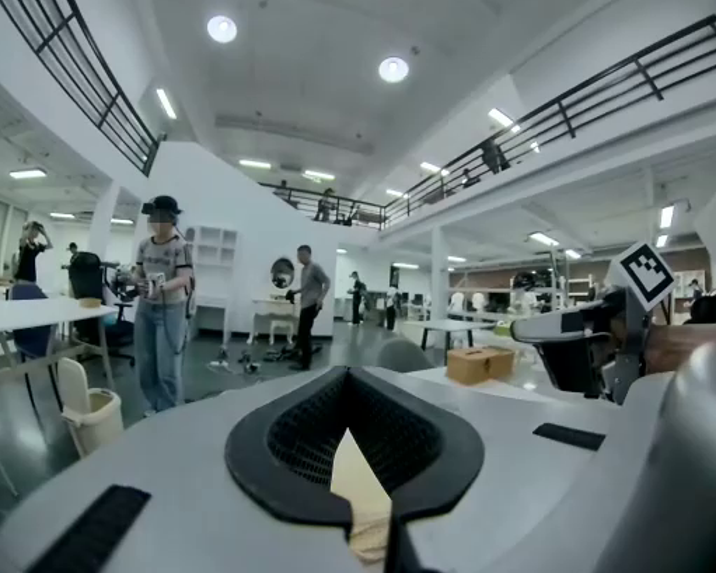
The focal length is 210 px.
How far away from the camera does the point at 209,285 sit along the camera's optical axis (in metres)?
3.113

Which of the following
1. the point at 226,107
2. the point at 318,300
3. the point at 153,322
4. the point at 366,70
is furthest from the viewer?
the point at 226,107

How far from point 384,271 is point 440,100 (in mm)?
5052

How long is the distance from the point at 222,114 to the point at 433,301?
7.748 metres

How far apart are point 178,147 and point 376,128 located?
17.068 ft

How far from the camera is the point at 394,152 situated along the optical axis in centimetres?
554.6

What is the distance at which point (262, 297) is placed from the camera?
3.578 m

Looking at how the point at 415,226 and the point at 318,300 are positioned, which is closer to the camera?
the point at 318,300

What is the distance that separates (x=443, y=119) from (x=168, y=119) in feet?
23.940

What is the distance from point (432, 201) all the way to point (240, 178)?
4.237 metres

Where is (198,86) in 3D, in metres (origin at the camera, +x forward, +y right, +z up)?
(3.039, -3.944, 4.908)

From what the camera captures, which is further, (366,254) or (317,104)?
(366,254)

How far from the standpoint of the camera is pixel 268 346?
314.4cm

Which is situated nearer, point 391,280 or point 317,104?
point 317,104

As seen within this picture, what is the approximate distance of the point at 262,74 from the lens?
3.333 m

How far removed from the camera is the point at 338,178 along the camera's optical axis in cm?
819.4

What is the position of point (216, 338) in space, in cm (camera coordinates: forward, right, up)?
(310.8, -234.3, -92.0)

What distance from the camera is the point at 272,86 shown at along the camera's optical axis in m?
3.720

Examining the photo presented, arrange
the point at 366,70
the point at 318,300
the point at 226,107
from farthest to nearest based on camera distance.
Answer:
the point at 226,107 → the point at 366,70 → the point at 318,300

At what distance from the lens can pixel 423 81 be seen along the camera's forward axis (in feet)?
11.482

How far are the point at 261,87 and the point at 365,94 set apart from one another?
2.723 m

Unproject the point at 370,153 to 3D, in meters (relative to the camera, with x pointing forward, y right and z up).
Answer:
(6.547, 0.495, 4.635)

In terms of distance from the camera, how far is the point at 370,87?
12.616 feet
